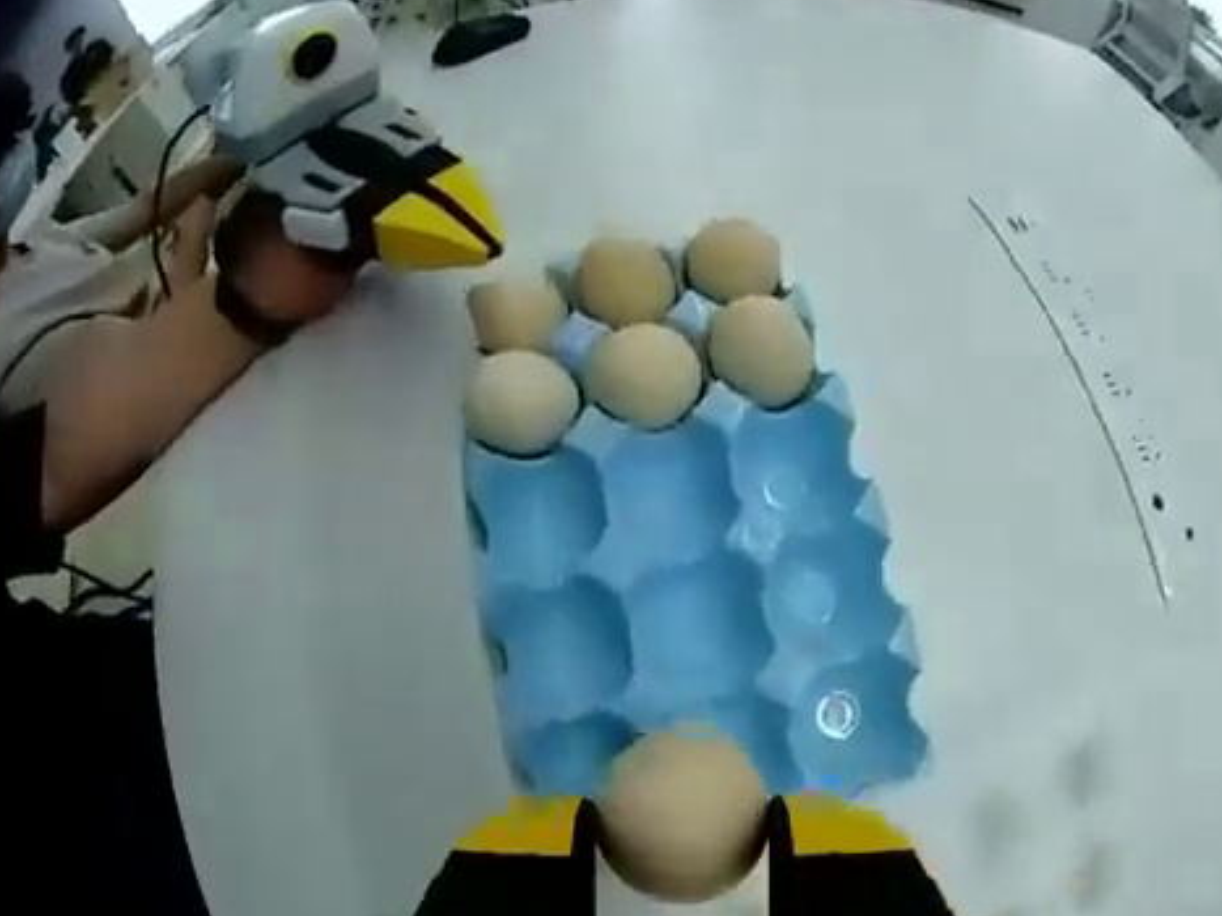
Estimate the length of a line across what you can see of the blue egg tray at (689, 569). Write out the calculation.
True span ≈ 14.6 cm
Edge pixels: (488, 639), (881, 564)
Span in the image = sqrt((881 - 488)^2 + (639 - 564)^2) = 400 px
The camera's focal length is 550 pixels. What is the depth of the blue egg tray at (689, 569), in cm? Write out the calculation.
Depth = focal length * true span / span in the image = 550 * 14.6 / 400 = 20.1 cm
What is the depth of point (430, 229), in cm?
16.6
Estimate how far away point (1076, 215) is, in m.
0.289
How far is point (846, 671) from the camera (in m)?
0.186
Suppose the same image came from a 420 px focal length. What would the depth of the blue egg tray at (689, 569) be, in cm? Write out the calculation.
Depth = focal length * true span / span in the image = 420 * 14.6 / 400 = 15.3 cm
